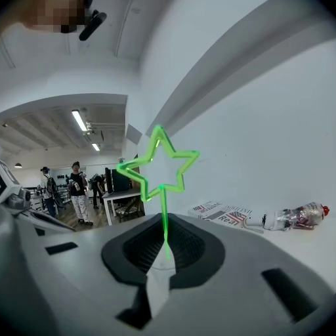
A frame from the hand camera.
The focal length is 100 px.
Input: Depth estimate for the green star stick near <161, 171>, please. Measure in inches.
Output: 43.4
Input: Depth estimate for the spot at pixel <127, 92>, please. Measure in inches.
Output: 44.1
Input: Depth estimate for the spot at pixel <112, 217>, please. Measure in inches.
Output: 94.0
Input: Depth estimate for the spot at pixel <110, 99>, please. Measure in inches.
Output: 44.1
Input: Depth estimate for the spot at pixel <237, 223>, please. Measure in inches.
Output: 10.9
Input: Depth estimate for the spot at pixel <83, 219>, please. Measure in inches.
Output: 78.3
